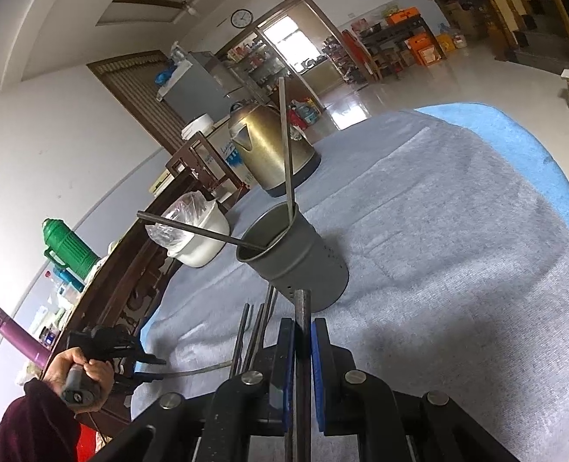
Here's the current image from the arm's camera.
closer: point [158, 99] or point [280, 409] ... point [280, 409]
range to point [81, 158] (cm) ... 161.3
lens-to-point [434, 197] distance (cm) ... 27.4
nearest pick (point [122, 347], point [162, 99]) ... point [122, 347]
point [352, 261] z-depth (cm) ... 29.8
Distance (point [158, 99], point [434, 197]) (cm) ... 334.3
3D distance between point [352, 261] and point [81, 158] (cm) ... 223.5
